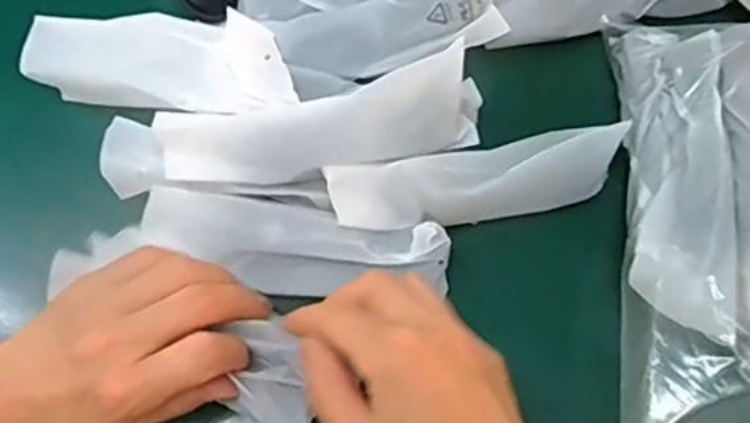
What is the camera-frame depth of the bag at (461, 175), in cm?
38.0
